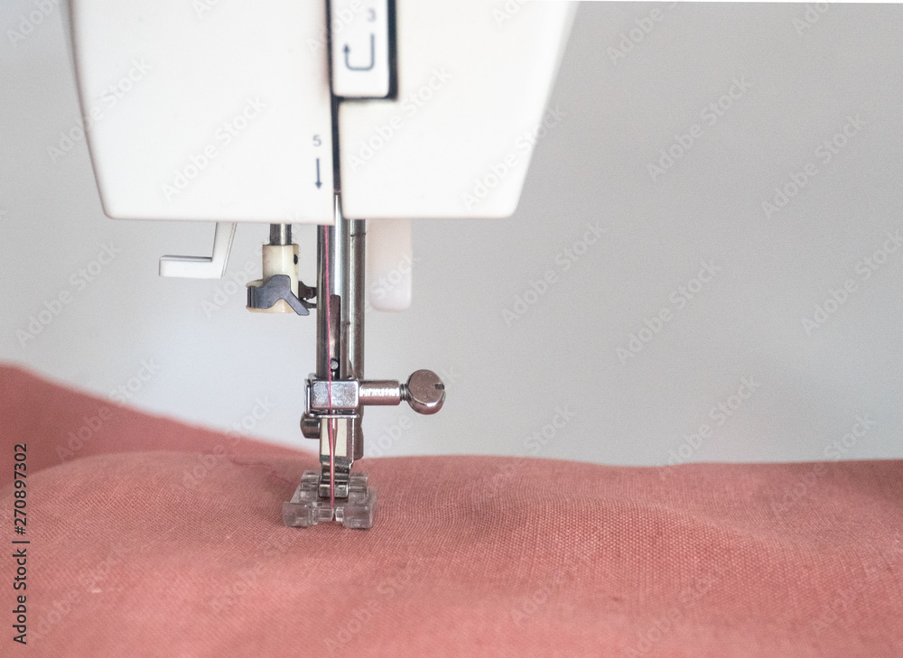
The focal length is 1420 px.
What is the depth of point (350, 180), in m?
0.266
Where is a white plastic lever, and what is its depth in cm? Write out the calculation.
Position in the image: (389, 264)
Endpoints: (388, 219), (389, 310)
Size in the image = sqrt((389 - 388)^2 + (310 - 219)^2) = 91 px
True size: about 1.9 cm
Distance = focal length * true size / size in the image = 1420 * 1.9 / 91 = 29.6 cm
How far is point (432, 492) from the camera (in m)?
0.330
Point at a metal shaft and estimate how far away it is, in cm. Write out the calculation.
Position in the image: (337, 296)
Endpoints: (331, 375), (337, 195)
Size in the image = sqrt((337 - 331)^2 + (375 - 195)^2) = 180 px
True size: about 3.8 cm
Distance = focal length * true size / size in the image = 1420 * 3.8 / 180 = 30.0 cm
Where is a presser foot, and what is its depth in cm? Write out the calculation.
Position in the image: (323, 508)
Endpoints: (283, 506), (376, 501)
Size in the image = sqrt((376 - 283)^2 + (506 - 501)^2) = 93 px
True size: about 2.0 cm
Distance = focal length * true size / size in the image = 1420 * 2.0 / 93 = 30.5 cm
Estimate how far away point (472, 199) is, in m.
0.267
